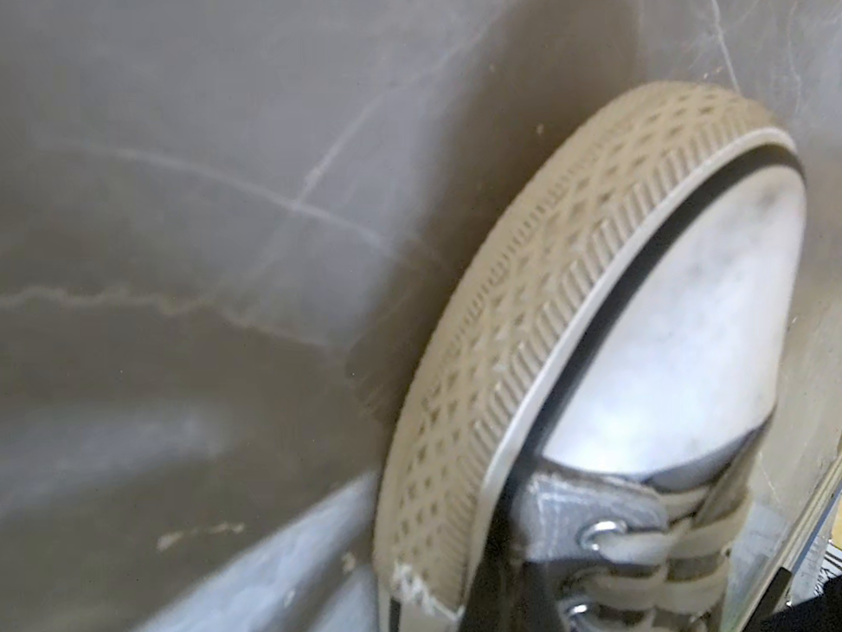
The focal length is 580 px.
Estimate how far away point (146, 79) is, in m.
0.063
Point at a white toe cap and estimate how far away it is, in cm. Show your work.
Pixel: (680, 335)
Edges: (629, 477), (799, 179)
Size in pixels = sqrt((799 - 629)^2 + (477 - 179)^2) = 343 px
Physical size ≈ 5.6 cm
Distance = focal length * physical size / size in pixels = 580 * 5.6 / 343 = 9.5 cm
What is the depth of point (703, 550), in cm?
11.4
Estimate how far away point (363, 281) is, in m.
0.092
